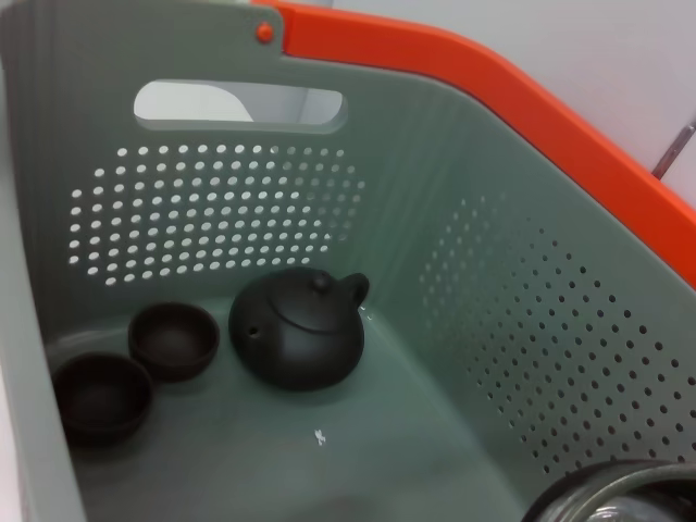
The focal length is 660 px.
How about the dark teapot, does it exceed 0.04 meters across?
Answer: Yes
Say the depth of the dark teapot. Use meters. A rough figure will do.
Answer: 0.36
